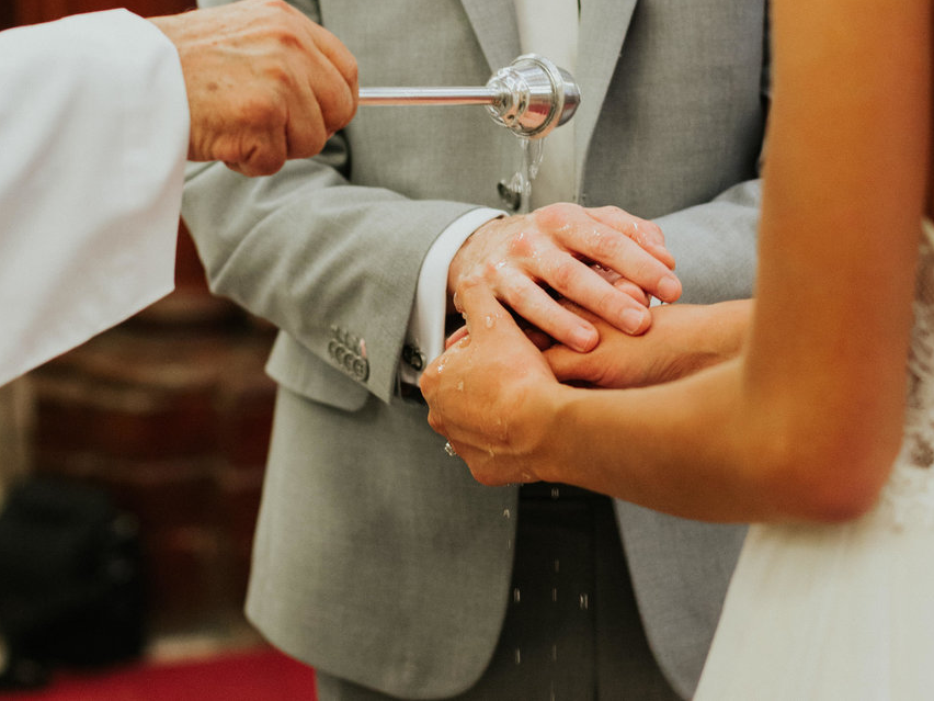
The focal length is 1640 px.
Input: longest dimension the shirt cuff
No need to be exact. Tell me briefly.
Output: About 5 inches, I think.
Input: the depth at the shirt cuff? No need to be exact. Tell me briefly.
Output: Roughly 40 inches.
